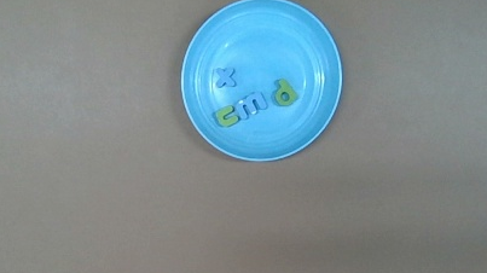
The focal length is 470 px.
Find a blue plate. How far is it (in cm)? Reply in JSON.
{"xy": [262, 63], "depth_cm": 60.0}
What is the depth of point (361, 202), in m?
0.63
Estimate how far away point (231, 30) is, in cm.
59.0
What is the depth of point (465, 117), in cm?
60.7
